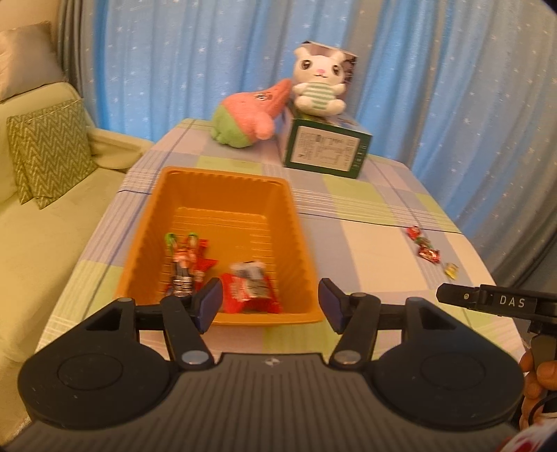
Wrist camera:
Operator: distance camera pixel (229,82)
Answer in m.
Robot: 0.874 m.
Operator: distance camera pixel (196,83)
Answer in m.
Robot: 0.910 m.
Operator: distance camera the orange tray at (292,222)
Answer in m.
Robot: 0.369 m.
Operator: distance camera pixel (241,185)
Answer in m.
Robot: 0.436 m.
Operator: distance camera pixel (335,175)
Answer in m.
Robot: 0.651 m.
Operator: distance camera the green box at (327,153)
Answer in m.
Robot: 0.614 m.
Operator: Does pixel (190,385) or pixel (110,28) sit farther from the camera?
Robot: Pixel (110,28).
